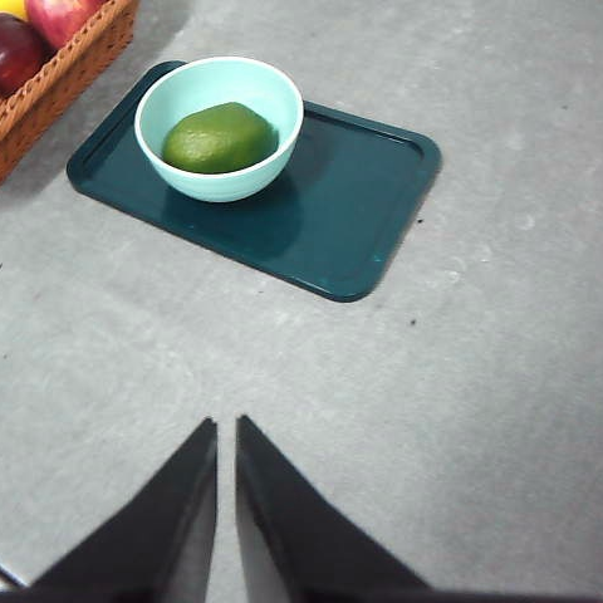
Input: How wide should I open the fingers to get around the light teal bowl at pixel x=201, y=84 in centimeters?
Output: 11.5
